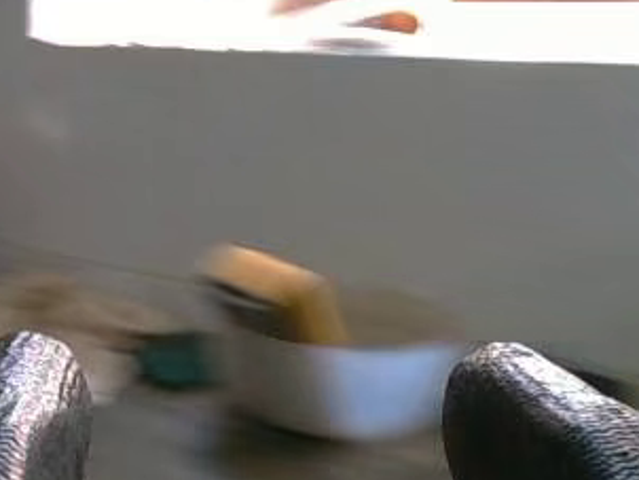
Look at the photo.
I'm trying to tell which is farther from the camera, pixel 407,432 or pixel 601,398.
Pixel 407,432.

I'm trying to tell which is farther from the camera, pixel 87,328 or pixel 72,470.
Pixel 87,328.

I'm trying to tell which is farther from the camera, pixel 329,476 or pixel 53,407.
Pixel 329,476.

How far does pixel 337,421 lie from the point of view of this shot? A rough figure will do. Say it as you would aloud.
Forty centimetres.

